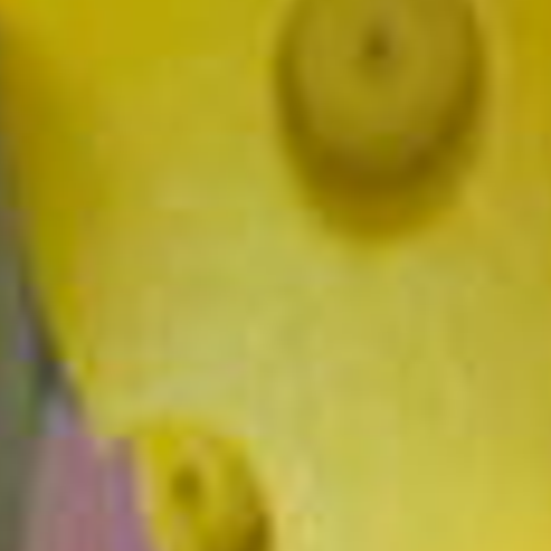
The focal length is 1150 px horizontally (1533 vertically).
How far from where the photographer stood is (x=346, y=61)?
7.1 centimetres

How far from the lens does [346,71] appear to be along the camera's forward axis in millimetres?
71

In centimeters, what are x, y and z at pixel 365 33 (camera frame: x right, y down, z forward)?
(0.5, -1.1, 7.0)

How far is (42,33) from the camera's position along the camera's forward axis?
0.222ft

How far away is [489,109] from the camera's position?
0.229 feet

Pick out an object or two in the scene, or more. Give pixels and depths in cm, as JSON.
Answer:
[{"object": "holed yellow cheese wedge", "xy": [356, 156], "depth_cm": 7.3}]

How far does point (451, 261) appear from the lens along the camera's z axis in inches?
2.89

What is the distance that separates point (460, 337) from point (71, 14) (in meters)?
0.029

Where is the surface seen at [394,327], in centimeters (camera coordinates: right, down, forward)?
(0.8, 0.3, 7.5)

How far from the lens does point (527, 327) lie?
0.246 ft

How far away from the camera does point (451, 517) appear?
81 mm

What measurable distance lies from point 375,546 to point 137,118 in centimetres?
2.9

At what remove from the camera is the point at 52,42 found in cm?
6.8

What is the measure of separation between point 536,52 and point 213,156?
0.064 feet
